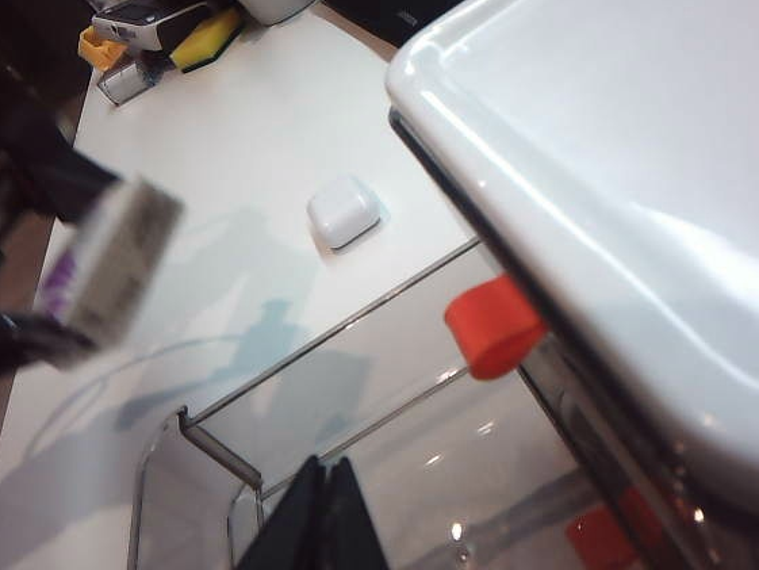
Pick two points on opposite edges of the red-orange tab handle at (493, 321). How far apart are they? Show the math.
True span ≈ 1.6 cm
Endpoints: (476, 286), (516, 366)
Span in the image = √((516 - 476)² + (366 - 286)²) = 89 px
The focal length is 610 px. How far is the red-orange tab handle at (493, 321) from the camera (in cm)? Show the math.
Distance from the camera = focal length × true span / span in the image = 610 × 1.6 / 89 = 11.0 cm
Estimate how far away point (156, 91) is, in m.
0.905
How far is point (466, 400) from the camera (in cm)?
26.7
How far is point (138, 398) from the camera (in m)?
0.385
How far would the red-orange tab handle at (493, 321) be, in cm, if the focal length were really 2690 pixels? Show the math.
Distance from the camera = focal length × true span / span in the image = 2690 × 1.6 / 89 = 48.4 cm
